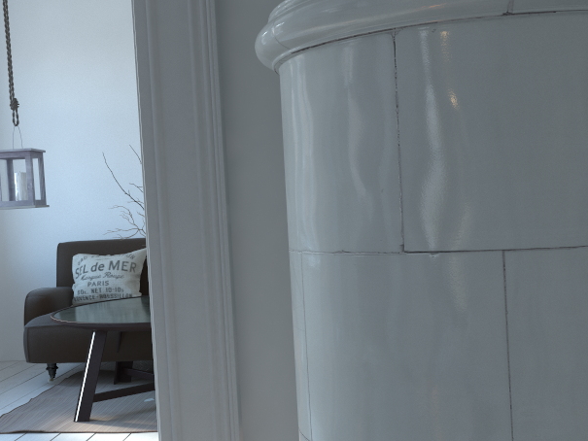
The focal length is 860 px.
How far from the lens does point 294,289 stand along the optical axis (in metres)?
1.45

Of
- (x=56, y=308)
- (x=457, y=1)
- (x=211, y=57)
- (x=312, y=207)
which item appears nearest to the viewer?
(x=457, y=1)

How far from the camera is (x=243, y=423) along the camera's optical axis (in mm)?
1861

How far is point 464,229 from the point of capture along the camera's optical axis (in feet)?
3.88

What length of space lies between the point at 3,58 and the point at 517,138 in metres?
5.47

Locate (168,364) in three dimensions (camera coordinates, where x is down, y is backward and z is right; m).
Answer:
(0.31, -1.82, -0.27)

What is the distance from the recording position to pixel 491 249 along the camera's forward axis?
1174 millimetres

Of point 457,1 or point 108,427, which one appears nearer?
point 457,1

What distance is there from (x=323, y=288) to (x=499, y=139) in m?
0.36

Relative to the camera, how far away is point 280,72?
148cm

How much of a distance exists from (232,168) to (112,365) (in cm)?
413

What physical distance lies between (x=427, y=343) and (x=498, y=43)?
421 millimetres

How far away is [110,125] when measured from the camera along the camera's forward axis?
5949 millimetres

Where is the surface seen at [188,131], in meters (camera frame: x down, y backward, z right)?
(-0.18, -1.80, -0.22)

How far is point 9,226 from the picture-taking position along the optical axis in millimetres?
6046

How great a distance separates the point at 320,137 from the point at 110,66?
488cm

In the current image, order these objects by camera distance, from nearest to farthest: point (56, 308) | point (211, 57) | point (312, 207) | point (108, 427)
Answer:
point (312, 207)
point (211, 57)
point (108, 427)
point (56, 308)

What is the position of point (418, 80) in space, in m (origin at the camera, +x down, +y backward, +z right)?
(-0.19, -1.20, 0.17)

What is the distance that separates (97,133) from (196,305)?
14.4 feet

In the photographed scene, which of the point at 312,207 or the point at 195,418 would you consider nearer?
the point at 312,207

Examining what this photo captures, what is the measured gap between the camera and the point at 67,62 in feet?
19.6

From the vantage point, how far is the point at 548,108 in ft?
3.81

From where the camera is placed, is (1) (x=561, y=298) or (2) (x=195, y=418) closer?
(1) (x=561, y=298)
